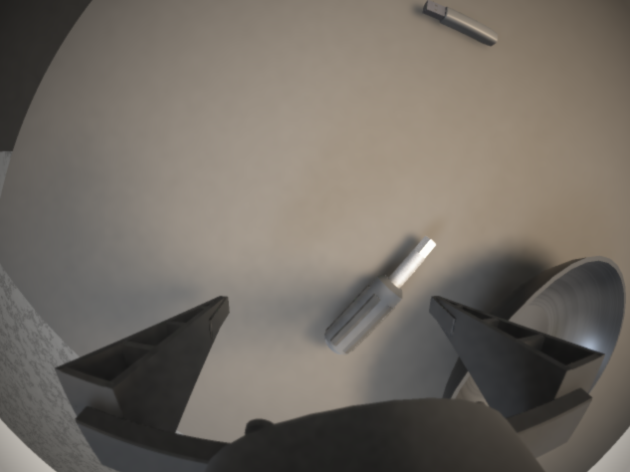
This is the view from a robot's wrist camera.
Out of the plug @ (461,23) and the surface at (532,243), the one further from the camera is the surface at (532,243).
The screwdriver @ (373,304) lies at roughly 14.2 cm from the camera.
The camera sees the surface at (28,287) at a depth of 15.6 cm.
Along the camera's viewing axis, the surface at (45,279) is 15.5 cm out.
